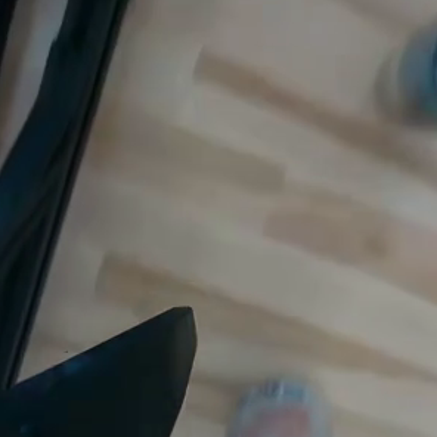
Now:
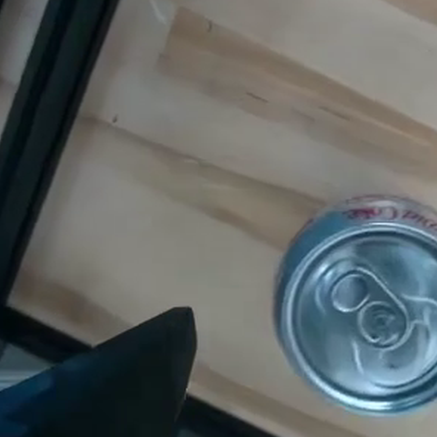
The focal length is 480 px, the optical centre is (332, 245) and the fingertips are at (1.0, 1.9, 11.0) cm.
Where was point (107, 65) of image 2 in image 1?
[51, 299]
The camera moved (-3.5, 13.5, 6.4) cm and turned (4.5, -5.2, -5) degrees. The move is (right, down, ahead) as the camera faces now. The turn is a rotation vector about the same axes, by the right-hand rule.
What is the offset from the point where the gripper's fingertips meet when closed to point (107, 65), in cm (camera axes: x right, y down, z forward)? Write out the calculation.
In image 1: (51, 299)
Lens distortion: small
Without the rotation = (51, 299) rotated by (-4.5, 5.2, 5) degrees = (99, 312)
Shift in y = 312 − 65 = 247 px
Pixels from centre = 312 − 245 = 67 px
Depth = (focal length × move down − pixels from centre × move ahead) / shift = (480 × 13.5 − 67 × 6.4) / 247 = (6480 − 428.8) / 247 = 6051.2 / 247 = 24.5 cm
Right of the camera ≈ -11.6 cm
Down from the camera ≈ -9.3 cm
From the fingertips = (right, down, depth) − fingertips = (-11.6, -9.3, 24.5) − (1.0, 1.9, 11.0) = (-12.6, -11.2, 13.5) cm
Between the fingers? no
